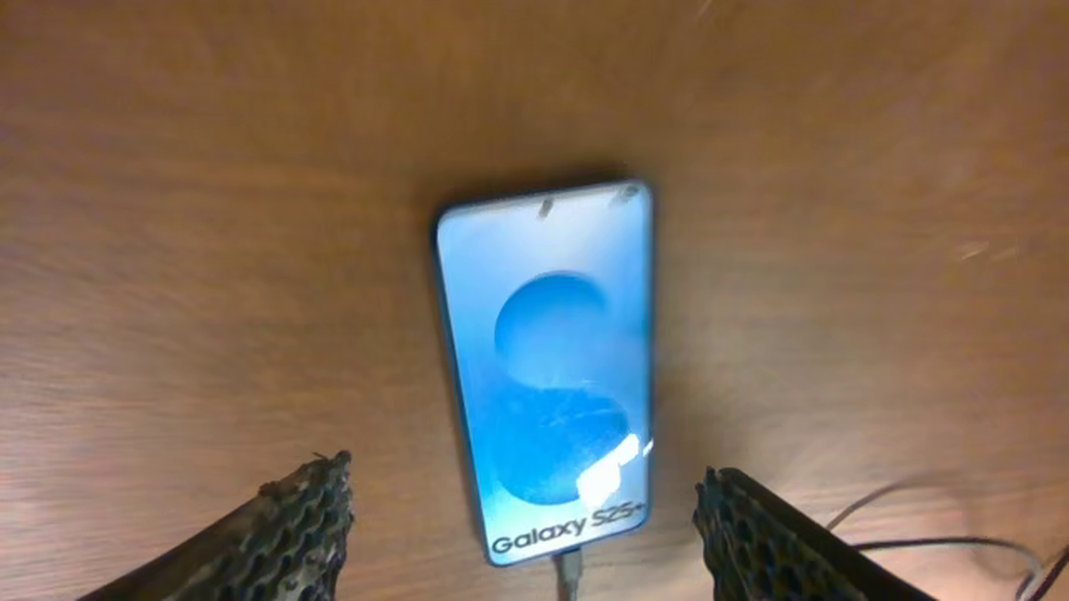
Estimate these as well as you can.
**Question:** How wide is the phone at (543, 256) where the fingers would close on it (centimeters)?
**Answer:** 7.3 cm

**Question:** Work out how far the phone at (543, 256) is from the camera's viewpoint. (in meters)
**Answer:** 0.179 m

